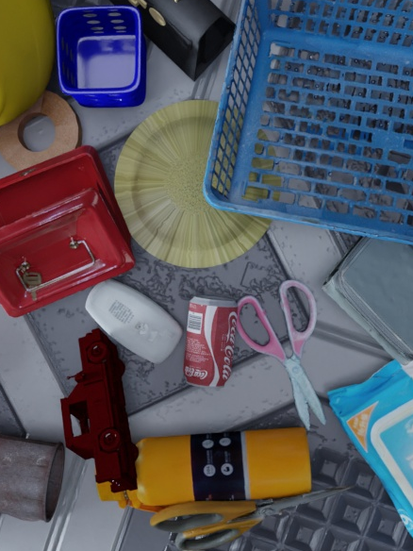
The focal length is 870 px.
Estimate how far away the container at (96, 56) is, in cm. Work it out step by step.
Edges: (101, 6), (101, 108)
True size across the line of sight ≈ 10.6 cm
Size in the image = 108 − 6 = 102 px
Depth = focal length × true size ÷ size in the image = 870 × 10.6 ÷ 102 = 90.4 cm
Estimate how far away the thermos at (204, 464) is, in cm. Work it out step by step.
Edges: (96, 483), (310, 467)
True size across the line of sight ≈ 23.8 cm
Size in the image = √((310 − 96)² + (483 − 467)²) = 215 px
Depth = focal length × true size ÷ size in the image = 870 × 23.8 ÷ 215 = 96.3 cm
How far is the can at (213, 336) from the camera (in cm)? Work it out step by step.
Edges: (214, 298), (207, 387)
True size across the line of sight ≈ 9.8 cm
Size in the image = √((214 − 207)² + (387 − 298)²) = 89 px
Depth = focal length × true size ÷ size in the image = 870 × 9.8 ÷ 89 = 95.8 cm
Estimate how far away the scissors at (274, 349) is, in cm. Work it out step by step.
Edges: (295, 280), (307, 430)
True size across the line of sight ≈ 16.8 cm
Size in the image = √((307 − 295)² + (430 − 280)²) = 150 px
Depth = focal length × true size ÷ size in the image = 870 × 16.8 ÷ 150 = 97.4 cm
